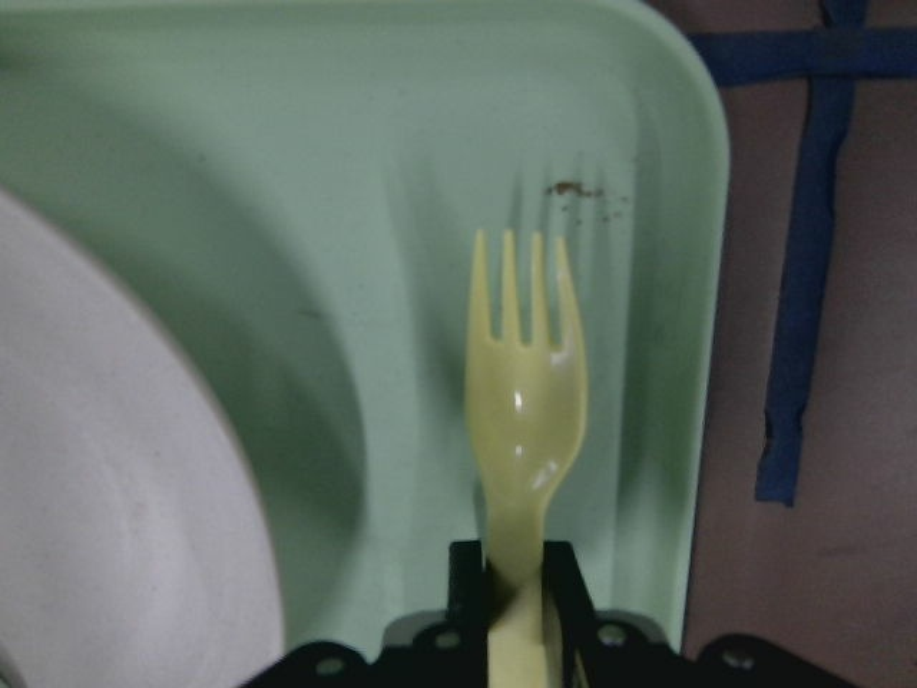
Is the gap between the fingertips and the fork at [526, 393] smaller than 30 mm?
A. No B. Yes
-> A
